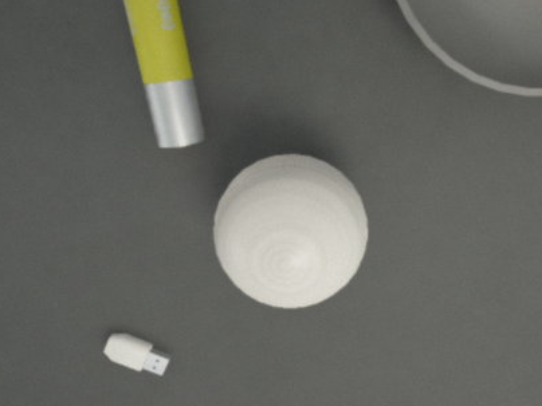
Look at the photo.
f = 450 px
From the camera's viewpoint, the farther of the USB stick near <136, 353> and the ball near <290, 231> is the USB stick.
The battery near <163, 56> lies at roughly 192 mm from the camera.
The range from the camera to the surface at <311, 279> is 171 mm.
The distance from the camera to the surface at <271, 146> is 221 mm.
The distance between the camera and the surface at <125, 291> comes out to 259 mm.
The z-distance from the camera to the surface at <259, 374> is 269 mm.
From the camera's viewpoint, the farther of the surface at <281, 95> and the surface at <150, 350> is the surface at <150, 350>.
In this image, the depth of the surface at <466, 318> is roughly 242 mm.
